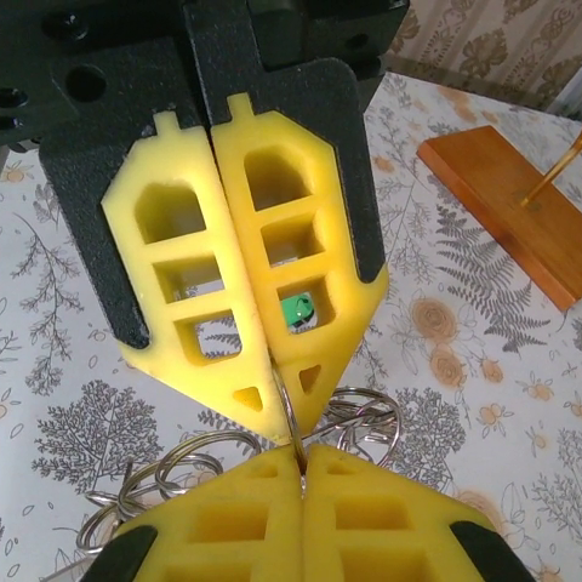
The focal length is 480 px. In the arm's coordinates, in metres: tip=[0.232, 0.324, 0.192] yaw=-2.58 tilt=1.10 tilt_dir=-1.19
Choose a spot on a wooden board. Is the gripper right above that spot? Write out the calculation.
Wooden board: at (554, 243)
Spot straight below the gripper: (184, 570)
Offset right in the picture ≈ 0.311 m
Offset up in the picture ≈ 0.271 m
Picture right, in the arm's axes = (cos(yaw), sin(yaw)) = (cos(-2.58), sin(-2.58)) = (-0.846, -0.533)
Picture up, in the arm's axes = (-sin(yaw), cos(yaw)) = (0.533, -0.846)
Move = offset right × picture right + offset up × picture up = 0.311 × (-0.846, -0.533) + 0.271 × (0.533, -0.846) = (-0.119, -0.395) m
Target = tip + move = (0.232, 0.324) + (-0.119, -0.395) = (0.113, -0.071) m
Length of the move = √((-0.119)² + (-0.395)²) = 0.413 m
Lined up (within 0.02 m)? 0.413 ≥ 0.02, so no
